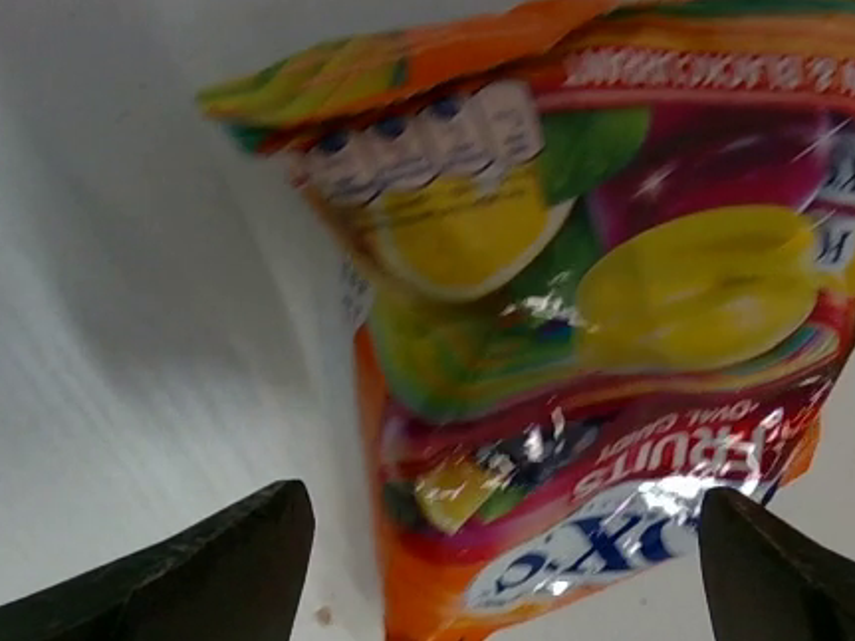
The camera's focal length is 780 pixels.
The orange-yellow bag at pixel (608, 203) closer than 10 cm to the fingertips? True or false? True.
